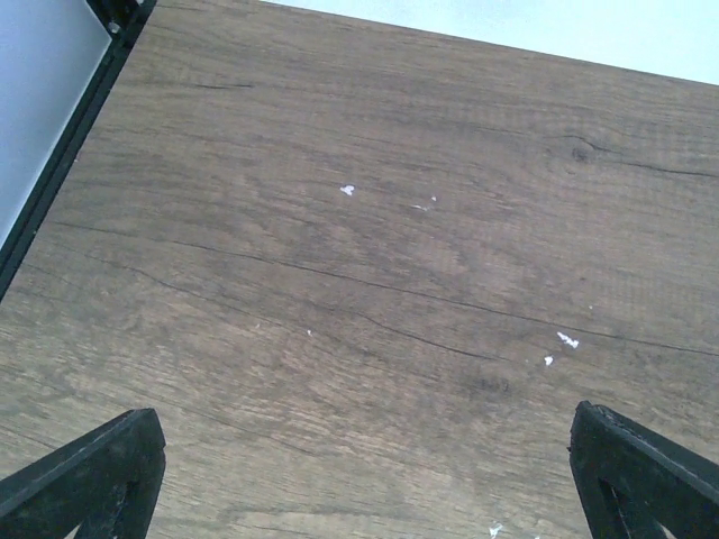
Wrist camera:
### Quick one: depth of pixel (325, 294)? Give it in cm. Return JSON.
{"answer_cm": 30.1}

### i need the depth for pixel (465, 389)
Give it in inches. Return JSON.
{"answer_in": 11.1}

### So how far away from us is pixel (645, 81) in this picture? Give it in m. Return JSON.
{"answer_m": 0.355}

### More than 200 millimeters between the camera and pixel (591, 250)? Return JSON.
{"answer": true}

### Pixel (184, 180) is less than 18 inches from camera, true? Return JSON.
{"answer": true}

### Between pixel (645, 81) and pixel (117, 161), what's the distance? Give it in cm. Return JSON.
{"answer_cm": 42.7}

